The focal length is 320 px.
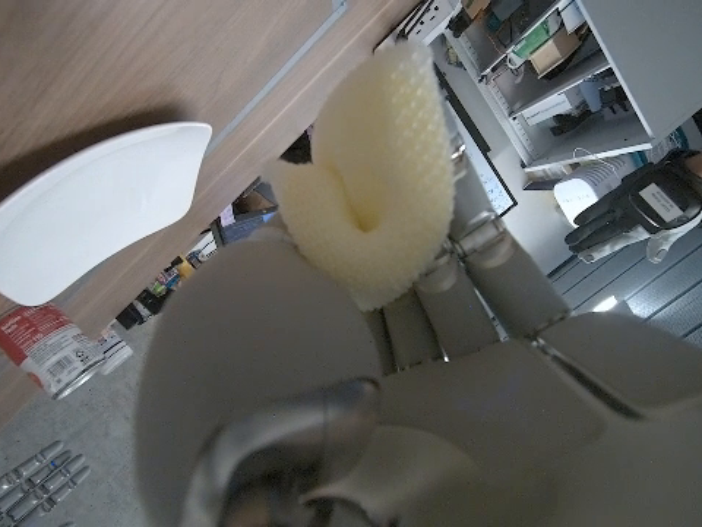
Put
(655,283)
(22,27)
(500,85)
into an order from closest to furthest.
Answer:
(22,27) < (655,283) < (500,85)

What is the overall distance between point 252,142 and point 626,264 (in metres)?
2.54

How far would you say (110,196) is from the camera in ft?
1.02

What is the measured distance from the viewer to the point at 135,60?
227mm

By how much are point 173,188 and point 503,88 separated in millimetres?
2345

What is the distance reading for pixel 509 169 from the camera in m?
2.41

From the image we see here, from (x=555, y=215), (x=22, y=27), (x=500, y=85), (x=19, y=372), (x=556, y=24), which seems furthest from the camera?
(x=555, y=215)

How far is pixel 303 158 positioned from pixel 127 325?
109.3 centimetres

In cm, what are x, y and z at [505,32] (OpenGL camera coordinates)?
(88.5, 121.1, -192.8)

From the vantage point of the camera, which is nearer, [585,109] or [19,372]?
[19,372]

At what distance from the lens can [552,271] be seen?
258.4cm

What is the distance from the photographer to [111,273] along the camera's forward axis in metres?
0.50

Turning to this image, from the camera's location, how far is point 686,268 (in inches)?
70.63

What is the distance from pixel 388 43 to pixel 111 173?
492 mm

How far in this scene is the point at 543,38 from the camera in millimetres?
1556

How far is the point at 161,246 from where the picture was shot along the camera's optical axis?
1.887 ft

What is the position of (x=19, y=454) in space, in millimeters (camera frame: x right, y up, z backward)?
(-956, -507, -904)

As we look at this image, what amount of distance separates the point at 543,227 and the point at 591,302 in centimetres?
66.6

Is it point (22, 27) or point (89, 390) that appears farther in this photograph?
point (89, 390)

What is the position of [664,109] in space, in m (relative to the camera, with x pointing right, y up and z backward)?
(1.229, 0.552, -1.308)

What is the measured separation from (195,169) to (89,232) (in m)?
0.12

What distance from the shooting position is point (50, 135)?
223 millimetres
